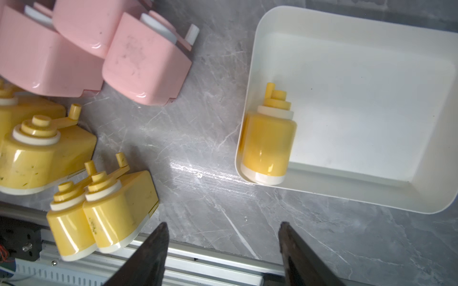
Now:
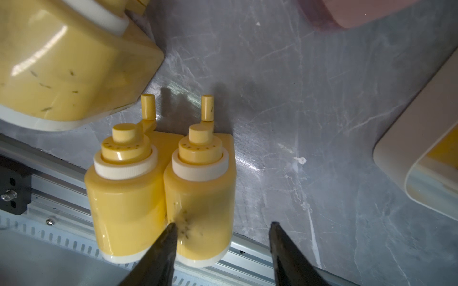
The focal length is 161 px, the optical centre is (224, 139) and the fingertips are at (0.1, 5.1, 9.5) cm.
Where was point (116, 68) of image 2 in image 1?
[56, 157]
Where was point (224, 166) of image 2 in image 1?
[116, 188]
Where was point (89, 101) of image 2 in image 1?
[46, 175]
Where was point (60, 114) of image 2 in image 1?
[31, 185]
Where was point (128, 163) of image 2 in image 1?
[66, 200]
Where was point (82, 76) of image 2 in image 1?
[38, 166]
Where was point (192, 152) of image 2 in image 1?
[94, 186]
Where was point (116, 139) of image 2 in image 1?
[61, 190]
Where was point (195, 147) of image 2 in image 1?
[94, 184]
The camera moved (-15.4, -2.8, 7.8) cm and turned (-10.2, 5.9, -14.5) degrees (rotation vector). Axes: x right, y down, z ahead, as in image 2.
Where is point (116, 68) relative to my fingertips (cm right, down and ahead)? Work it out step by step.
Same point in image 1: (56, 157)
Lens distortion: small
With the camera's turn undone = (56, 157) rotated by (10.2, -5.9, 14.5) degrees = (18, 78)
Disparity in x = 18 - 116 = -98 px
Pixels from centre = 18 - 224 = -206 px
Depth = (focal length * move right - pixels from centre * move ahead) / disparity = (161 * (-15.4) - (-206) * 7.8) / (-98) = (-2479.4 - (-1606.8)) / (-98) = -872.6 / (-98) = 8.9 cm
Right of the camera: about -6.0 cm
Down from the camera: about -3.7 cm
From the fingertips = (right, down, depth) - fingertips = (-6.0, -3.7, 8.9) - (0.1, 5.1, 9.5) = (-6.1, -8.8, -0.6) cm
Between the fingers? no
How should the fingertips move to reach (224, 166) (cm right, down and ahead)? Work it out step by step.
Same point in image 1: (116, 188)
Lens distortion: small
With the camera's turn undone = (116, 188) rotated by (10.2, -5.9, 14.5) degrees = (87, 129)
Disparity in x = 87 - 224 = -137 px
Pixels from centre = 87 - 224 = -137 px
Depth = (focal length * move right - pixels from centre * move ahead) / disparity = (161 * (-15.4) - (-137) * 7.8) / (-137) = (-2479.4 - (-1068.6)) / (-137) = -1410.8 / (-137) = 10.3 cm
Right of the camera = (x - centre x) * depth / focal length = (224 - 224) * 10.3 / 161 = 0.0 cm
Down from the camera = (y - centre y) * depth / focal length = (166 - 139) * 10.3 / 161 = 1.7 cm
From the fingertips = (right, down, depth) - fingertips = (0.0, 1.7, 10.3) - (0.1, 5.1, 9.5) = (-0.1, -3.4, 0.8) cm
Between the fingers? no
